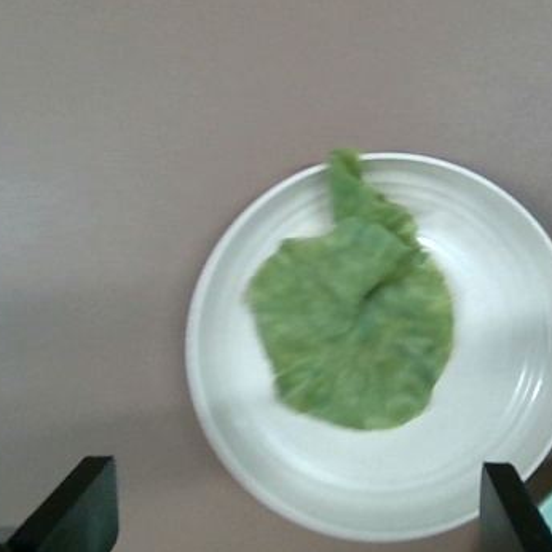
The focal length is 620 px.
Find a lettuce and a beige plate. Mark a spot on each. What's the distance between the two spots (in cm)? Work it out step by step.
Lettuce: at (356, 334), depth: about 32.0 cm
Beige plate: at (525, 394), depth: about 32.4 cm
Difference in the image plane: about 9.5 cm
Depth difference = 32.4 - 32.0 = 0.4 cm
Straight-line distance = sqrt(difference in the image plane^2 + depth difference^2) = sqrt(9.5^2 + 0.4^2) = 9.5 cm
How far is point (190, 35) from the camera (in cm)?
31.9
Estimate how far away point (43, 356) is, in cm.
33.1
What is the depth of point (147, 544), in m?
0.34
